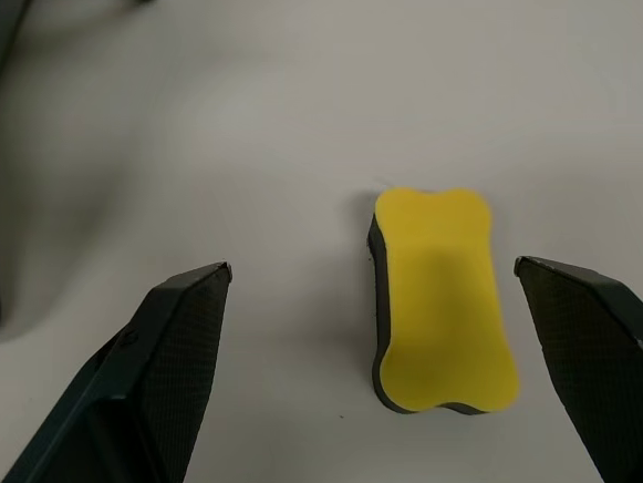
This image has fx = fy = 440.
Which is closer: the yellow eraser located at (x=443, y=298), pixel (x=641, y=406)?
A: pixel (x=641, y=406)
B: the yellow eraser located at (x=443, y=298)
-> A
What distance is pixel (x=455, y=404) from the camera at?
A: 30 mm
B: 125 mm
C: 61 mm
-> B
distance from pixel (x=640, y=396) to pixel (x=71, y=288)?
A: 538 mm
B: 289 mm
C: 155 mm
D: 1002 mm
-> C
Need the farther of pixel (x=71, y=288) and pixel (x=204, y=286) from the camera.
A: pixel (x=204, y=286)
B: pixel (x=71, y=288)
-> B
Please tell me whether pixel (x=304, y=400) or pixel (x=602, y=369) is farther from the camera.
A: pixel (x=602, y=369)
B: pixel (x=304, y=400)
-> B
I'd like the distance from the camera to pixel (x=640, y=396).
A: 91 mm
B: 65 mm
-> B
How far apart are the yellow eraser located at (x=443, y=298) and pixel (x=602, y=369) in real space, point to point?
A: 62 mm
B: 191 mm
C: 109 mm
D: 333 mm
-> A
